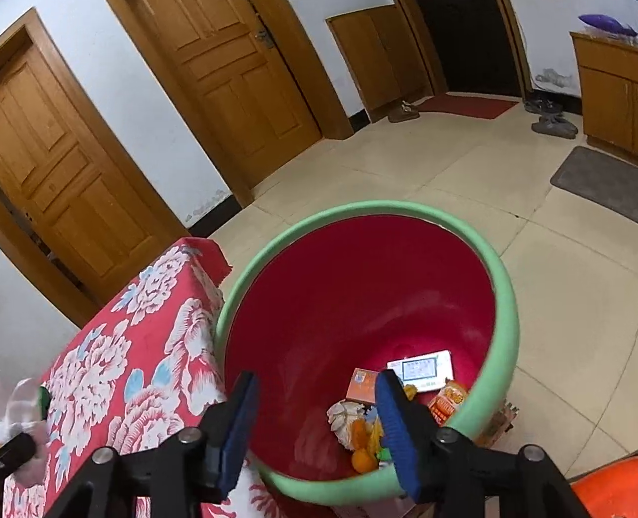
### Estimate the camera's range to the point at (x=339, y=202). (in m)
1.45

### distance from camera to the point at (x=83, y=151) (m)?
1.41

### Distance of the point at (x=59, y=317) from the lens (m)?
1.41

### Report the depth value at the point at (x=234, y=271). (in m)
1.40

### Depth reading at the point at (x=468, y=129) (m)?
1.55

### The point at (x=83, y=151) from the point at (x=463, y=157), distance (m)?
2.14

